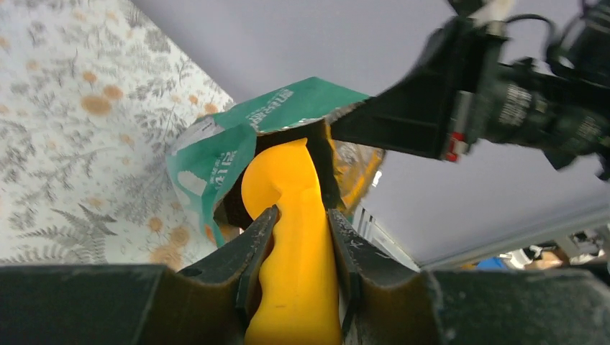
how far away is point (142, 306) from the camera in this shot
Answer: 0.034m.
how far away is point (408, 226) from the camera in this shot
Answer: 0.818m.
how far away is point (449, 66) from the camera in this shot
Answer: 0.220m.
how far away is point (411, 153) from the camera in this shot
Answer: 0.240m.
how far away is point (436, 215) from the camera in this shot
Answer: 0.769m.
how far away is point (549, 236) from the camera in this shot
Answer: 0.677m.
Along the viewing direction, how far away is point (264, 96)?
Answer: 0.289m.
